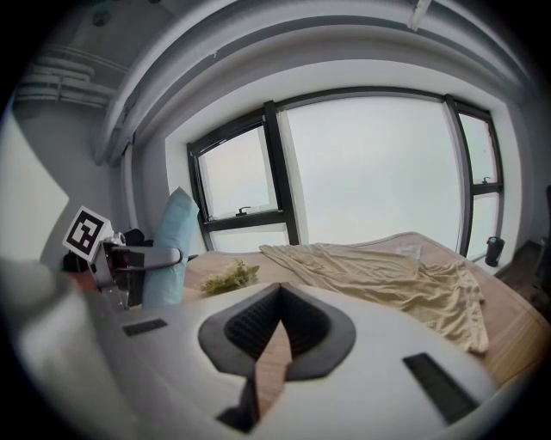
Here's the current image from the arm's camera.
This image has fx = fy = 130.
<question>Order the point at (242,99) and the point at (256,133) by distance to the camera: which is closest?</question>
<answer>Between the point at (242,99) and the point at (256,133), the one closer to the camera is the point at (242,99).</answer>
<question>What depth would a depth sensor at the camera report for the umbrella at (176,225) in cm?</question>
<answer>The depth of the umbrella at (176,225) is 18.8 centimetres.</answer>
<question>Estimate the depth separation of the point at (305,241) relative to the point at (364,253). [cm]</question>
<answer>From the camera, the point at (305,241) is more distant than the point at (364,253) by 56.4 centimetres.</answer>
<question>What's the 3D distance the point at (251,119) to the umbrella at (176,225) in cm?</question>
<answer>The distance of the point at (251,119) from the umbrella at (176,225) is about 108.8 centimetres.</answer>
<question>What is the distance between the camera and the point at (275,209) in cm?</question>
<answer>The point at (275,209) sits 103.3 centimetres from the camera.</answer>
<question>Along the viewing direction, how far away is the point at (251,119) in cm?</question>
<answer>The point at (251,119) is at a depth of 90.8 centimetres.</answer>
